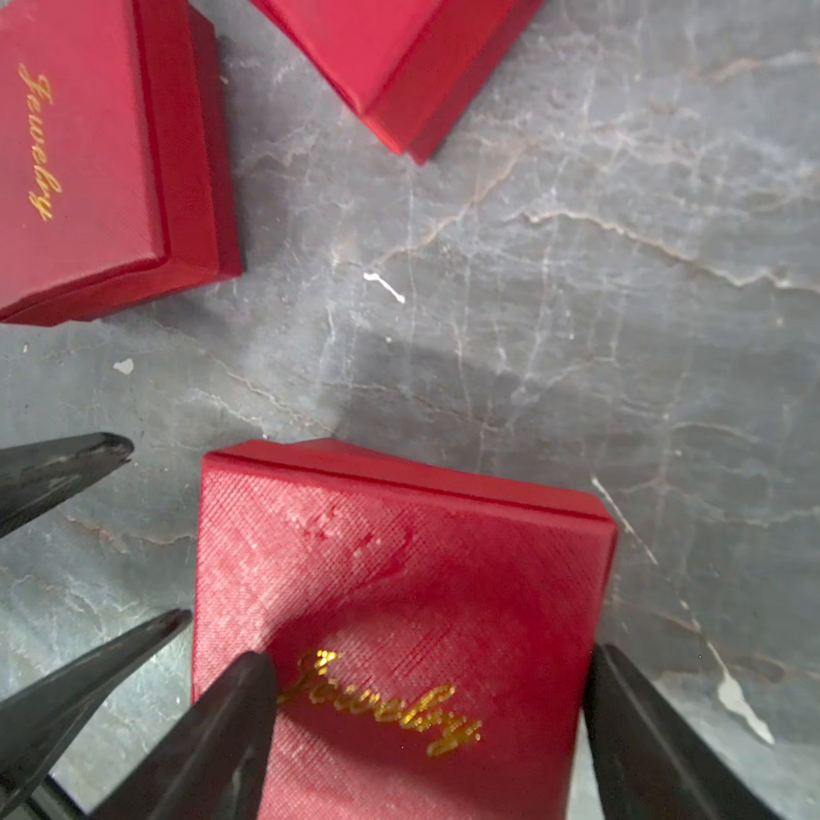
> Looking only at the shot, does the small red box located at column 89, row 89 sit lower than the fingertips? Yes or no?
No
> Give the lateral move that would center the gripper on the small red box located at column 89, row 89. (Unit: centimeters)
9.6 centimeters left
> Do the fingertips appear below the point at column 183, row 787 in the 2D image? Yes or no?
No
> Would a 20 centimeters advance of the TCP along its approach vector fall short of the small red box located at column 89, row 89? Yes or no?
No
